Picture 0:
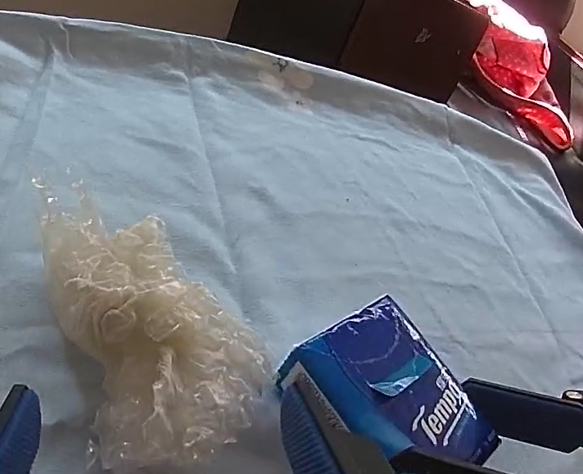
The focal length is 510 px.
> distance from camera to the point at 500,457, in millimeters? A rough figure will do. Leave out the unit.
194
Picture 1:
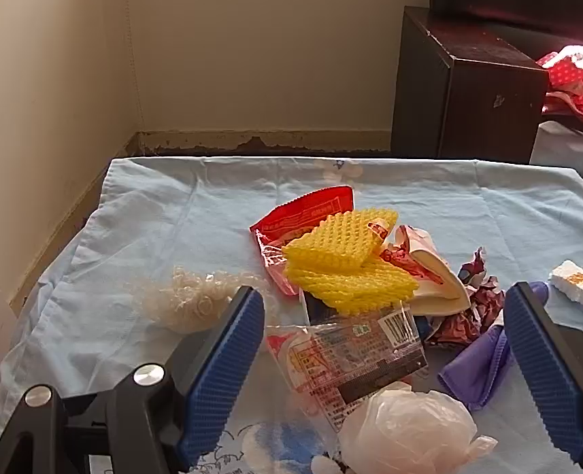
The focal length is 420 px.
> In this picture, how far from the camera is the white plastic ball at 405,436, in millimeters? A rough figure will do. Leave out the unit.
166
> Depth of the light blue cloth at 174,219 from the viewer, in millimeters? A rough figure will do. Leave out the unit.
389
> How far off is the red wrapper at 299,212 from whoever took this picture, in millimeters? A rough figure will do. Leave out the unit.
352
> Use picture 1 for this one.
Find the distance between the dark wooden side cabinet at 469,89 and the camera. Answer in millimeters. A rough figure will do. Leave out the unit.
615
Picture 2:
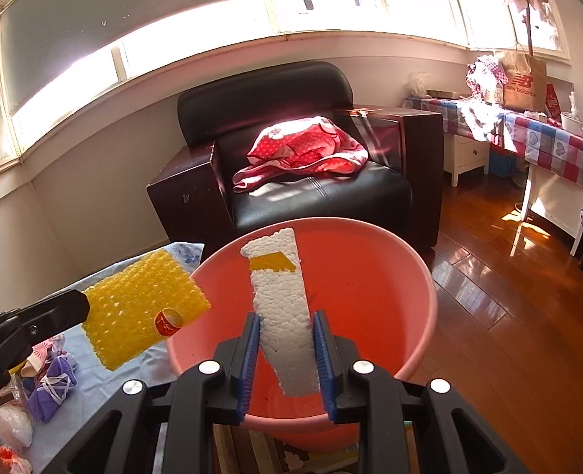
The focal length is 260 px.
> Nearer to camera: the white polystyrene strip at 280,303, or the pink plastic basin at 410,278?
white polystyrene strip
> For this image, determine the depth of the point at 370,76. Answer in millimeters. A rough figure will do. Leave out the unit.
1295
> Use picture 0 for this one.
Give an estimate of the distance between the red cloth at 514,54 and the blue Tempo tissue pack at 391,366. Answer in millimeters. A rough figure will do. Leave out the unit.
1022
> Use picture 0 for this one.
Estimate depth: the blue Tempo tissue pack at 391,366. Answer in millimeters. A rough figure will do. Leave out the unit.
167
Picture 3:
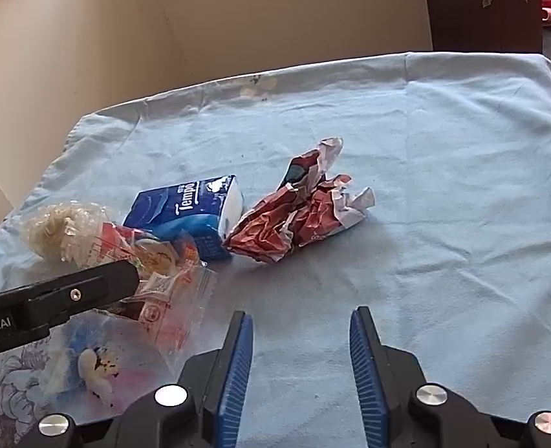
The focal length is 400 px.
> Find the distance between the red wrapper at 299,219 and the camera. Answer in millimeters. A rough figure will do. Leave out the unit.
211
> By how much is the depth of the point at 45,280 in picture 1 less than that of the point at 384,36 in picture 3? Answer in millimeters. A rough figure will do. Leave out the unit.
925
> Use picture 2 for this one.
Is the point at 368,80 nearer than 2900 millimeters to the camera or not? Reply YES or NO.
YES
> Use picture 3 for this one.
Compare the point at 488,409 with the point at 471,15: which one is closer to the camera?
point at 488,409
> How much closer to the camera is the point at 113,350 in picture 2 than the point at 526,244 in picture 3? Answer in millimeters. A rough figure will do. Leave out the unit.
67
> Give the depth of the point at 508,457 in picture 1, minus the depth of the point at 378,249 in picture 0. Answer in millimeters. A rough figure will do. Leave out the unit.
-65
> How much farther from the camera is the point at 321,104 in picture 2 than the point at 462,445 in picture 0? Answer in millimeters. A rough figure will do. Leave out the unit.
916
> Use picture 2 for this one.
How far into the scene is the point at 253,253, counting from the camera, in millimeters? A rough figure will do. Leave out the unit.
154
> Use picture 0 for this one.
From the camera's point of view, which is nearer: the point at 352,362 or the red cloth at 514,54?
point at 352,362
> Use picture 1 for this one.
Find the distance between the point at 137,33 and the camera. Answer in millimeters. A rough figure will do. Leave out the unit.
1268
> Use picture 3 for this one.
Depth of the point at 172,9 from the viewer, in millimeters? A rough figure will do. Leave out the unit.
1318
